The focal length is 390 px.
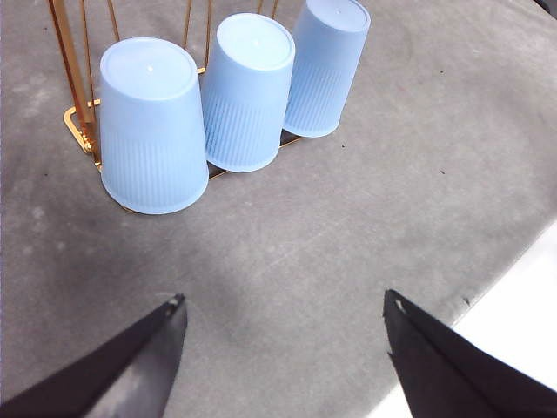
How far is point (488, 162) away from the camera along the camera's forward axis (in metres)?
0.509

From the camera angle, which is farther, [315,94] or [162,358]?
[315,94]

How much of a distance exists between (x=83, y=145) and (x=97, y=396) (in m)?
0.339

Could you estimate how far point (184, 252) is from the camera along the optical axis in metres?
0.346

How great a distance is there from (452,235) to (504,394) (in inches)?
15.51

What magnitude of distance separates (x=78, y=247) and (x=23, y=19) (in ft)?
0.904

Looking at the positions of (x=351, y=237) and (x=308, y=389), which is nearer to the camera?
(x=308, y=389)

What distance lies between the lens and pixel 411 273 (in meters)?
0.399

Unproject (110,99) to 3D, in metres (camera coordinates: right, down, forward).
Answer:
(-0.104, -0.065, 0.235)

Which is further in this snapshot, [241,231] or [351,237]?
[351,237]

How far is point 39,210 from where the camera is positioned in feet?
1.086

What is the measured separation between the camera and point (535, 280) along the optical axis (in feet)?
1.431

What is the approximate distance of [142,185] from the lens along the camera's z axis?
0.286 metres

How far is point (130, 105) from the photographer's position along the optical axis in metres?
0.233

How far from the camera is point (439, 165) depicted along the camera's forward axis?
0.483 m

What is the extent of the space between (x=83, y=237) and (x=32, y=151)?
0.097 metres

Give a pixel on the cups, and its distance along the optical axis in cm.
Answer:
(245,86), 27.8 cm

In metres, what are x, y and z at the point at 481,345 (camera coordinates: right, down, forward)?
(0.188, 0.130, 0.380)
